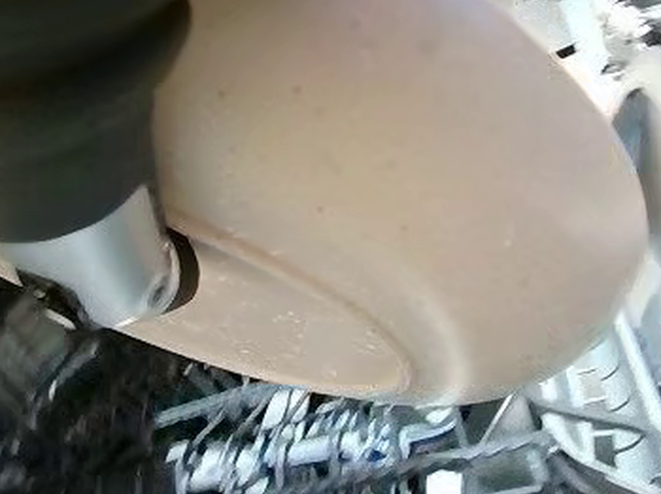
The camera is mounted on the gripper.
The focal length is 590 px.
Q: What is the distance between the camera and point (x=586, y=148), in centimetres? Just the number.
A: 9.6
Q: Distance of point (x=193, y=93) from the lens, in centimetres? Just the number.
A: 7.7
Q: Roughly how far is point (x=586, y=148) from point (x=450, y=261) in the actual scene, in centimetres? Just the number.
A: 2.8
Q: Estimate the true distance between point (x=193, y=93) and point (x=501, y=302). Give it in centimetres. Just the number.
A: 6.2
